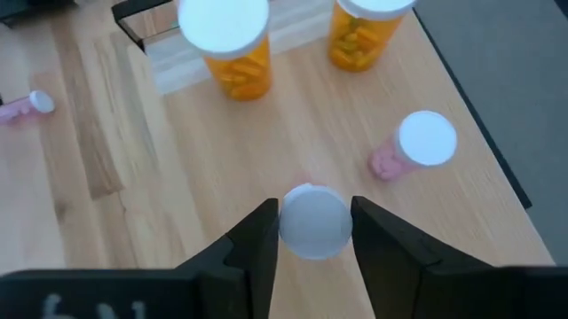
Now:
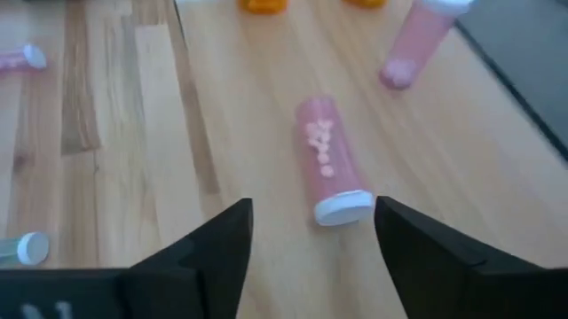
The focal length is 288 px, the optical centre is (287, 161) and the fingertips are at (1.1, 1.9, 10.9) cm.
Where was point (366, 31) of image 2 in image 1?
[355, 99]
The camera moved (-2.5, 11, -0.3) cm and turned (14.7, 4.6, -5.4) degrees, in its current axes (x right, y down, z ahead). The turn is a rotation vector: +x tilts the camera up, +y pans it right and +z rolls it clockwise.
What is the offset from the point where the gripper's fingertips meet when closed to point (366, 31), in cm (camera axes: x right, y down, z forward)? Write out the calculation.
Match in image 1: (355, 99)
Lens distortion: small
Without the rotation = (355, 99) rotated by (-14.7, -4.6, 5.4) degrees = (332, 179)
Disparity in y = 179 - 31 = 148 px
Pixels from centre = 179 - 161 = 18 px
Depth = (focal length * move down - pixels from centre * move ahead) / disparity = (288 * 11 - 18 * (-0.3)) / 148 = (3168 - (-5.4)) / 148 = 3173.4 / 148 = 21.4 cm
Right of the camera = (x - centre x) * depth / focal length = (366 - 287) * 21.4 / 288 = 5.9 cm
Down from the camera = (y - centre y) * depth / focal length = (31 - 161) * 21.4 / 288 = -9.7 cm
From the fingertips = (right, down, depth) - fingertips = (5.9, -9.7, 21.4) - (1.1, 1.9, 10.9) = (4.8, -11.6, 10.5) cm
Would closing now pinch that exact spot? no
